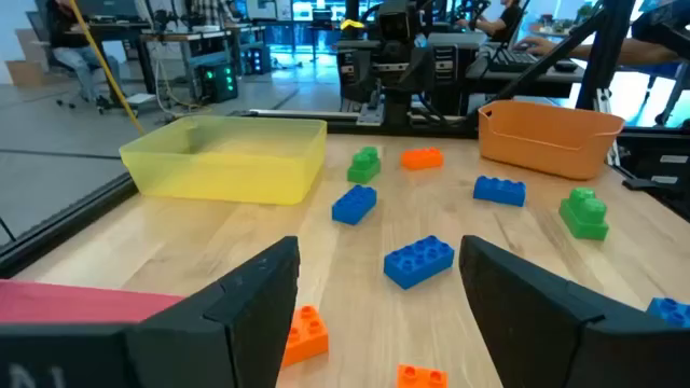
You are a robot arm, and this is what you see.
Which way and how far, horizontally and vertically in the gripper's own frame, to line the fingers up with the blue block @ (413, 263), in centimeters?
To line the gripper up with the blue block @ (413, 263) in its own frame, it should move 5.0 centimeters right and 11.2 centimeters down.
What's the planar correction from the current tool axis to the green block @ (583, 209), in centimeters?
It's 25.3 centimeters right and 8.9 centimeters down in the gripper's frame.
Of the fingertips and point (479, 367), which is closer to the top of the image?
The fingertips are closer to the top edge than point (479, 367).
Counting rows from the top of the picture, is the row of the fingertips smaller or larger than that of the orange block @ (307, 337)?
The row number is smaller for the fingertips.
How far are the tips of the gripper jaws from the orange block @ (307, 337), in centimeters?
The orange block @ (307, 337) is 16.7 centimeters away.
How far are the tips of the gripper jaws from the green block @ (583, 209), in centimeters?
The green block @ (583, 209) is 37.7 centimeters away.
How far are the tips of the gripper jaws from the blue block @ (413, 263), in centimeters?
The blue block @ (413, 263) is 22.4 centimeters away.
